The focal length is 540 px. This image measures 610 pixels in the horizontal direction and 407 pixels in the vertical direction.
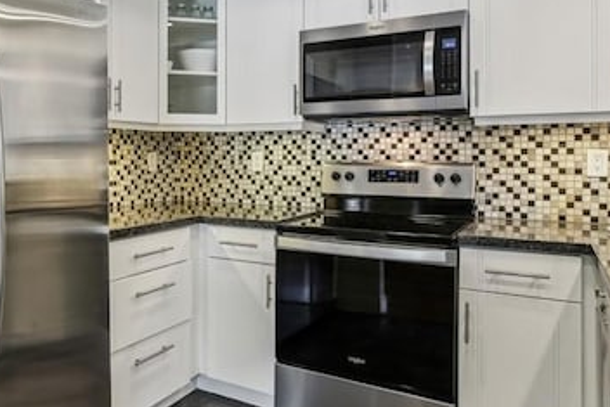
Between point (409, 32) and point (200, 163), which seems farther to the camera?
point (200, 163)

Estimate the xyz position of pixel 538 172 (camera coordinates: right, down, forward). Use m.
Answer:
(1.01, -0.15, 2.56)

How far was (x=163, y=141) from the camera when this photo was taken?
3.11 m

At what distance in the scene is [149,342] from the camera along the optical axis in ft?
7.74

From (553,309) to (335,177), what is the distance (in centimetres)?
113

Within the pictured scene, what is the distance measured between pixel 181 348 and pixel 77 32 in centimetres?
155

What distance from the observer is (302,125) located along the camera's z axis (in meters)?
2.73

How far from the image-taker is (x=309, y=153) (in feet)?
9.83

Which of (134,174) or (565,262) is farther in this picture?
(134,174)

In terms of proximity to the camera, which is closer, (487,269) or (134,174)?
(487,269)

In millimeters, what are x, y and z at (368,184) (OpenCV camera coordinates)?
(297, -102, 2734)

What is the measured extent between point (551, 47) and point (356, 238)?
42.3 inches

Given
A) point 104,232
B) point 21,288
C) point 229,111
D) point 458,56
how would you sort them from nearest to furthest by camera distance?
point 21,288 < point 104,232 < point 458,56 < point 229,111

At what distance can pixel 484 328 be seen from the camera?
2.15 m

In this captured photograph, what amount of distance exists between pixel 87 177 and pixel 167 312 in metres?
0.90

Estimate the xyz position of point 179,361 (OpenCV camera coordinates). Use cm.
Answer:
(-60, 74, 256)

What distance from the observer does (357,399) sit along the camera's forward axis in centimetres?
231

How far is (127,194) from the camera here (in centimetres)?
284

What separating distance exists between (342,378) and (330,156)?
114 cm

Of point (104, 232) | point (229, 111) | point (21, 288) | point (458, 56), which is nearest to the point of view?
point (21, 288)

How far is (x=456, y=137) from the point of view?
2675mm

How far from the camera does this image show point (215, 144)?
10.6ft
